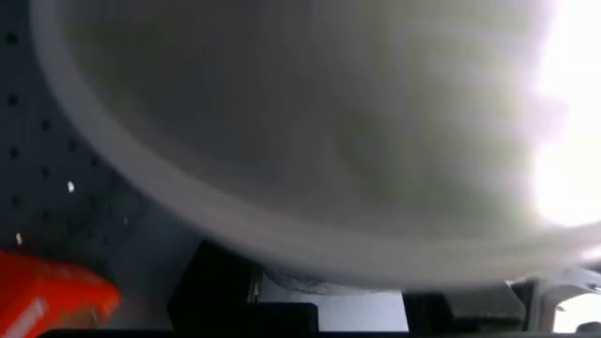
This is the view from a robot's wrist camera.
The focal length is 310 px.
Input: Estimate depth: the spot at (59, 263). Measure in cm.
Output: Estimated at 25 cm.
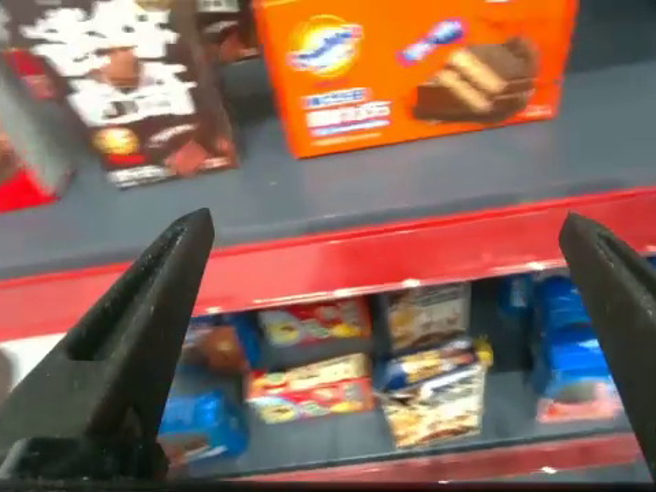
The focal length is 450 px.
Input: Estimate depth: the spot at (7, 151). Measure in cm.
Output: Estimated at 30 cm.
